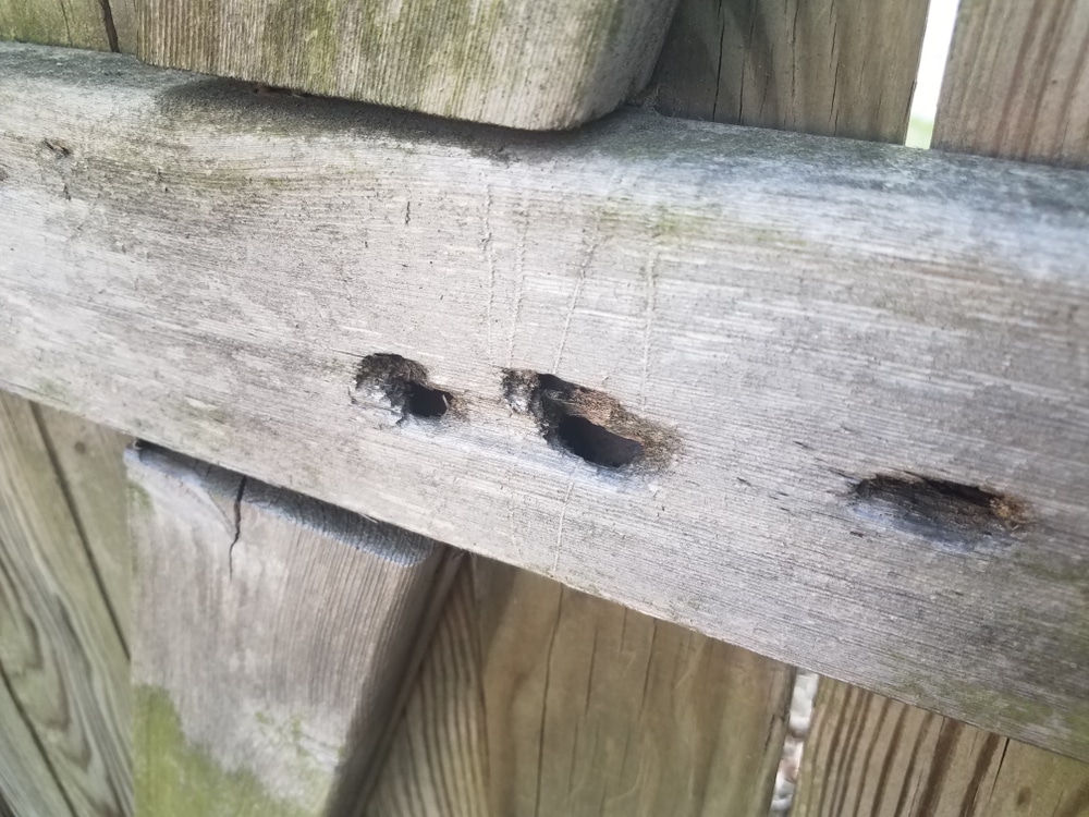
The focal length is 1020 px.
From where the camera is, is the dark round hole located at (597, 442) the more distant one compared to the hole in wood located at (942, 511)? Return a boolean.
True
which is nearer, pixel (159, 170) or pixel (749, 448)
Pretty sure it's pixel (749, 448).
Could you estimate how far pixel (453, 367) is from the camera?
It's 0.24 m away.
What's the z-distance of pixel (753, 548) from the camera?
Roughly 0.23 m.
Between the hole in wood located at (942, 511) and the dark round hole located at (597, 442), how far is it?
The distance is about 0.08 m.
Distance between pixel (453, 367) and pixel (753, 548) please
I get 0.08 m.
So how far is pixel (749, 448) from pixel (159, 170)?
0.16 m
